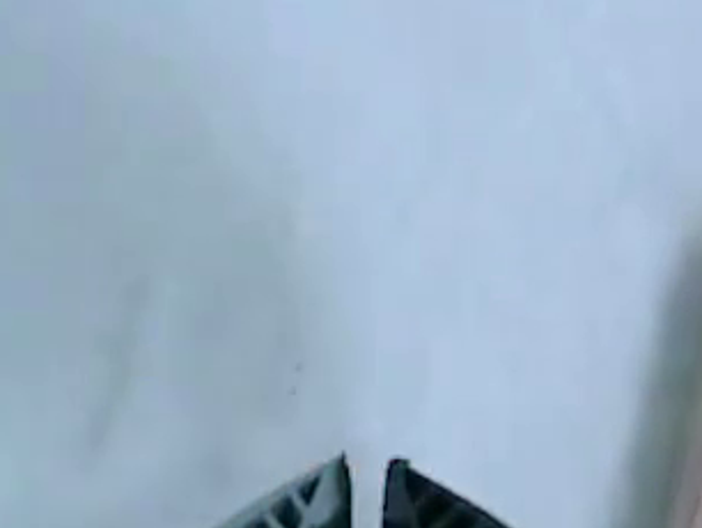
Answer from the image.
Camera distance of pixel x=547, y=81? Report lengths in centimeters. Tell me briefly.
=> Close to 12.4 centimeters.
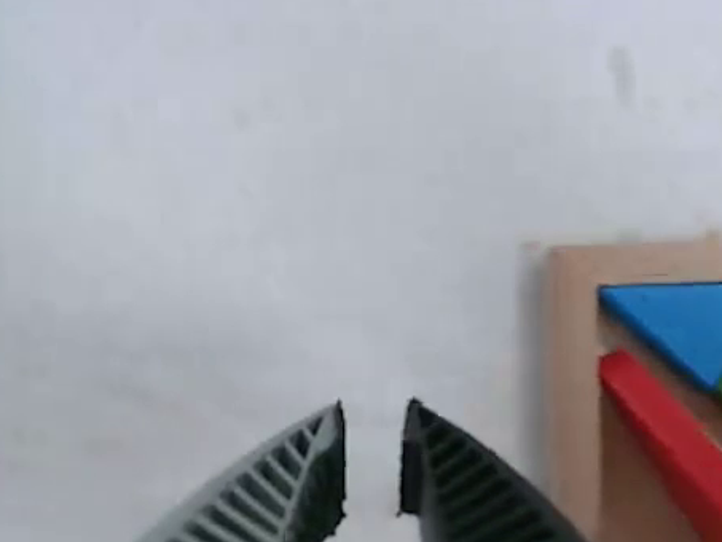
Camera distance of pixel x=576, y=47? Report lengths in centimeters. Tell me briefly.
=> Close to 17.2 centimeters.
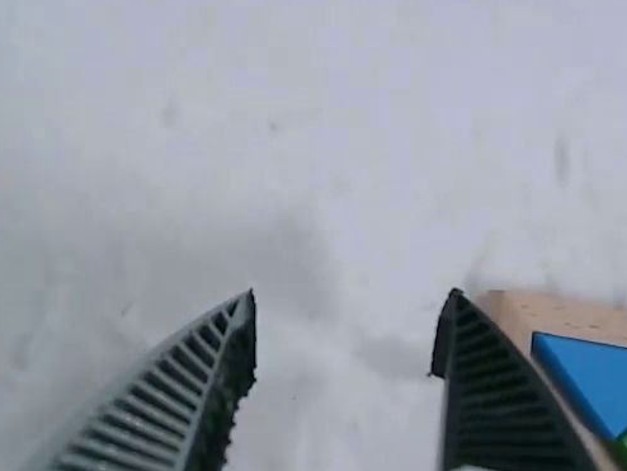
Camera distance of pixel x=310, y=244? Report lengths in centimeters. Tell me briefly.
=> Close to 15.9 centimeters.
